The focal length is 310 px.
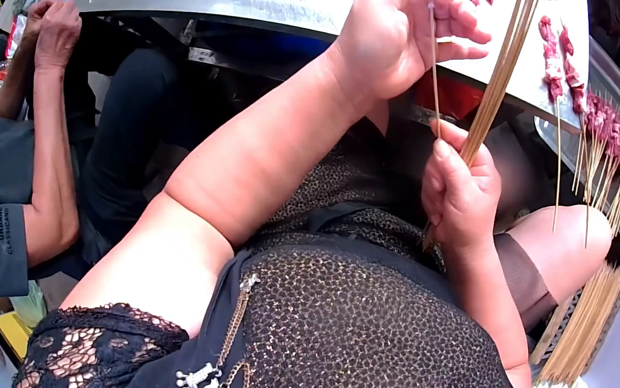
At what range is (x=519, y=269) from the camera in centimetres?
32.5

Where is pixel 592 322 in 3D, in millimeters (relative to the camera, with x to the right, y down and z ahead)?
(661, 321, 454)

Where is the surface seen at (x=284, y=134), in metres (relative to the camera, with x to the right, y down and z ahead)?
(-0.020, -0.046, 0.234)

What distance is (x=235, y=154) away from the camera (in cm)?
23.9

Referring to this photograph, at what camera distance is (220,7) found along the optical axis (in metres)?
0.322

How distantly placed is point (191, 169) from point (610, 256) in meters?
0.861

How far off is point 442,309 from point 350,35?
0.222 m

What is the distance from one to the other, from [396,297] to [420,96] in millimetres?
551

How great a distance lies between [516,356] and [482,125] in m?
0.268

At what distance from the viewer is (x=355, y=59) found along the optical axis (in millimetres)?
203

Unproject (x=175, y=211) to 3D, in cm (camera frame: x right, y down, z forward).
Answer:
(-11.3, 1.5, 24.1)

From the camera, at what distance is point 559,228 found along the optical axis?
1.022 feet

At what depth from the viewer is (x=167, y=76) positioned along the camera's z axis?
1.298 ft

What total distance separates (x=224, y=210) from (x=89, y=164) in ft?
1.289

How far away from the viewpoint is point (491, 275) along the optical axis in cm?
25.8

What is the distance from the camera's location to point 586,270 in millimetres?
261

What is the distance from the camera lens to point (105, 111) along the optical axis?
412 millimetres
